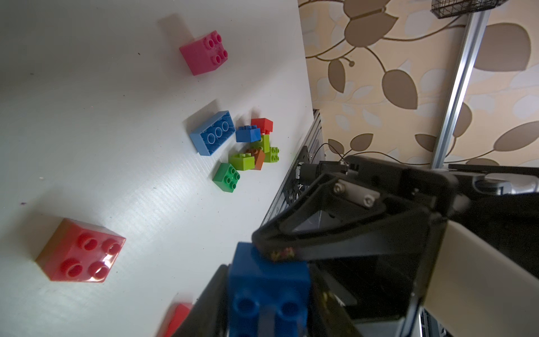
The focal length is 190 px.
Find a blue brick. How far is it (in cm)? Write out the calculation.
Pixel: (267, 279)
Opposite edges: (227, 289), (309, 289)
Size in the image = 309 - 227 = 82 px
Real size ~ 3.3 cm
Depth = focal length * real size / size in the image = 190 * 3.3 / 82 = 7.6 cm
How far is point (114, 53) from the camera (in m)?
0.170
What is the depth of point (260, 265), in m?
0.079
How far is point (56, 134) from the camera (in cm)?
14.2
